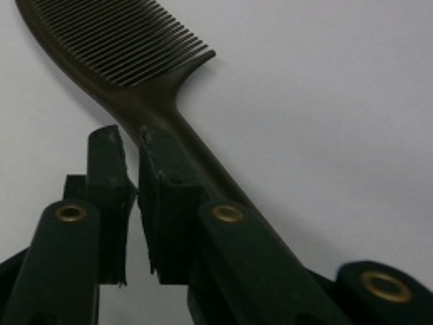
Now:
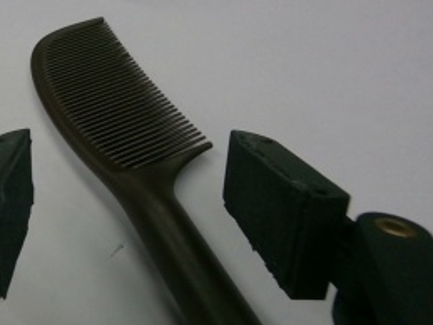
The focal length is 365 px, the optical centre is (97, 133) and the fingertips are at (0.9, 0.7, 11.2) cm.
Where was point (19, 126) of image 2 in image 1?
[8, 56]
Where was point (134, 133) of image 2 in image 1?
[129, 49]
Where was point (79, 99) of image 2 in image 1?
[67, 20]
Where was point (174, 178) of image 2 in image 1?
[176, 92]
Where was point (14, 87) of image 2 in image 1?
out of view
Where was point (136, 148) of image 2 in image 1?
[132, 65]
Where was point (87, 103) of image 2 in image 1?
[77, 22]
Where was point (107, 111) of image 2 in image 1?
[99, 29]
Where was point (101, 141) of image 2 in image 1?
[94, 62]
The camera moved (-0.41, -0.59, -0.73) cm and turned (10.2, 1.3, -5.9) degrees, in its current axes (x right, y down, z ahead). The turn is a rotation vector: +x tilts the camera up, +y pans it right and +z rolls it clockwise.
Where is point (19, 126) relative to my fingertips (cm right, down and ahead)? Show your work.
Same point in image 1: (8, 56)
Lens distortion: small
Corrected for the turn = (8, 56) rotated by (-10.2, -1.3, 5.9) degrees = (6, 113)
Parallax in x = 6 - 19 = -13 px
Pixels from centre = 6 - 97 = -91 px
Depth = (focal length · move right - pixels from centre · move ahead) / parallax = (365 · (-0.41) - (-91) · (-0.73)) / (-13) = (-149.65 - 66.43) / (-13) = -216.08 / (-13) = 16.6 cm
Right of the camera = (x - centre x) · depth / focal length = (19 - 97) · 16.6 / 365 = -3.5 cm
Down from the camera = (y - centre y) · depth / focal length = (126 - 133) · 16.6 / 365 = -0.3 cm
From the fingertips = (right, down, depth) - fingertips = (-3.5, -0.3, 16.6) - (0.9, 0.7, 11.2) = (-4.4, -1.0, 5.4) cm
Between the fingers? no
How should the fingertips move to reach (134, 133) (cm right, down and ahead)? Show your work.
Same point in image 1: (129, 49)
Lens distortion: small
Corrected for the turn = (129, 49) rotated by (-10.2, -1.3, 5.9) degrees = (125, 119)
Parallax in y = 119 - 133 = -14 px
Pixels from centre = 119 - 133 = -14 px
Depth = (focal length · move down - pixels from centre · move ahead) / parallax = (365 · (-0.59) - (-14) · (-0.73)) / (-14) = (-215.35 - 10.22) / (-14) = -225.57 / (-14) = 16.1 cm
Right of the camera = (x - centre x) · depth / focal length = (134 - 97) · 16.1 / 365 = 1.6 cm
Down from the camera = (y - centre y) · depth / focal length = (133 - 133) · 16.1 / 365 = 0.0 cm
From the fingertips = (right, down, depth) - fingertips = (1.6, 0.0, 16.1) - (0.9, 0.7, 11.2) = (0.7, -0.7, 4.9) cm
Between the fingers? no
